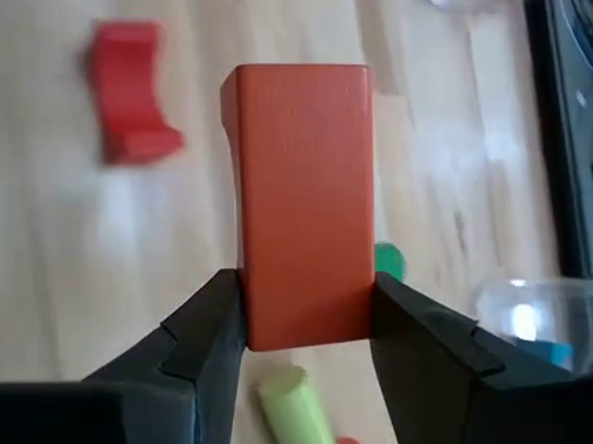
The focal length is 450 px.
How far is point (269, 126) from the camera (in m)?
0.09
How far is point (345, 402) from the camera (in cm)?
28.8
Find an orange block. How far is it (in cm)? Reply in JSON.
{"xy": [297, 107], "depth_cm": 9.1}
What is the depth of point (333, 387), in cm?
28.3
